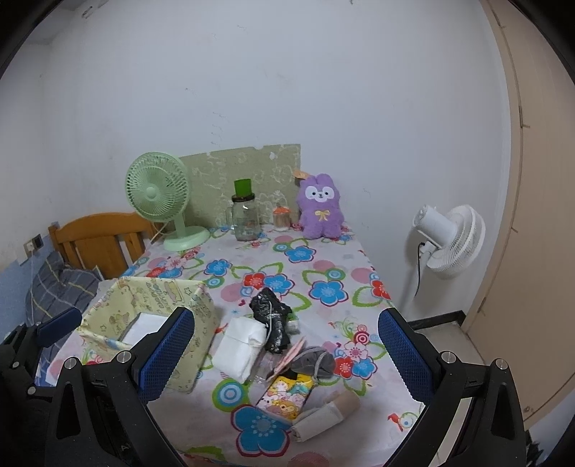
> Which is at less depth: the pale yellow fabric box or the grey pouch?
The grey pouch.
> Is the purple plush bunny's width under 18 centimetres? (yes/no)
Yes.
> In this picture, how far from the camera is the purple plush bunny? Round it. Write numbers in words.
Sixty-seven centimetres.
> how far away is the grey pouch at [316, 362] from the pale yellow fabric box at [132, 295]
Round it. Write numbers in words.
Thirty-seven centimetres.
